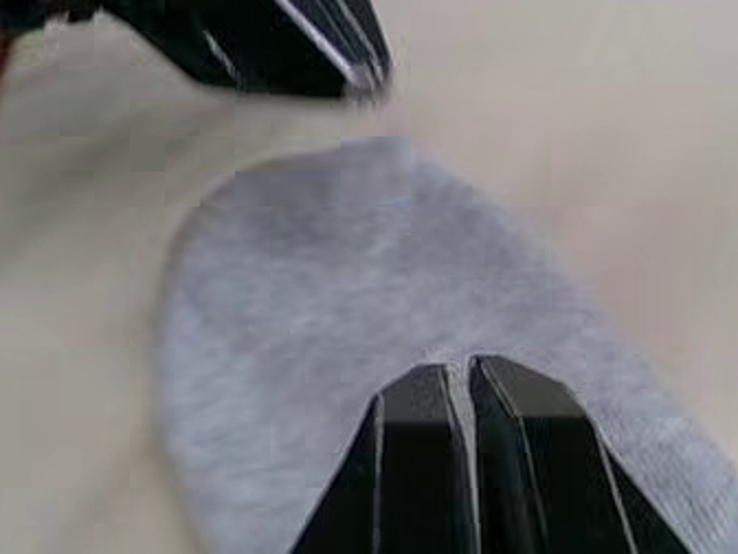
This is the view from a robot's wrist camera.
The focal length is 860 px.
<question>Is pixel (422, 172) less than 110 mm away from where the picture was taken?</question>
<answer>No</answer>
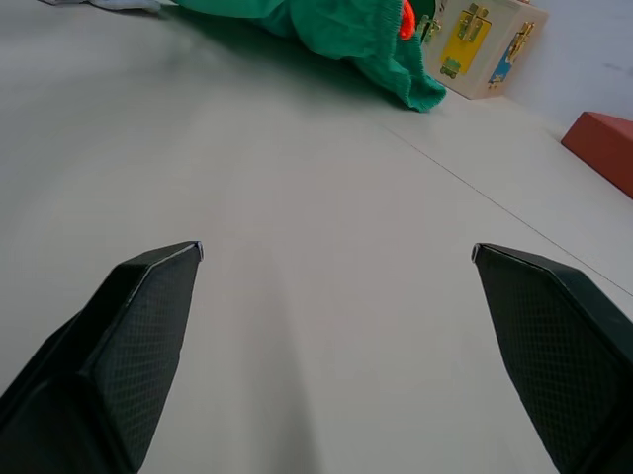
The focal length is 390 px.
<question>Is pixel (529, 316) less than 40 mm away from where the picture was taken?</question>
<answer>No</answer>
